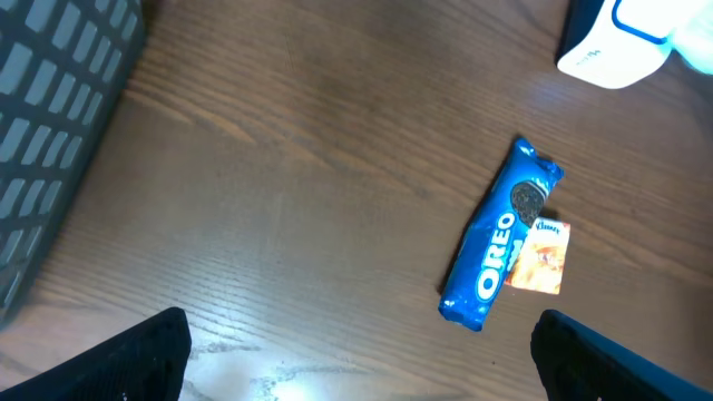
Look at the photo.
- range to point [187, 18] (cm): 33.7
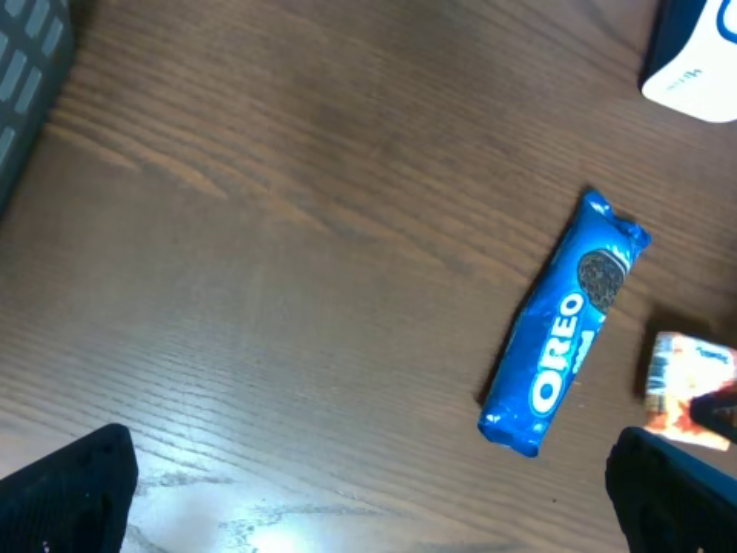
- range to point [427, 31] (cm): 37.2
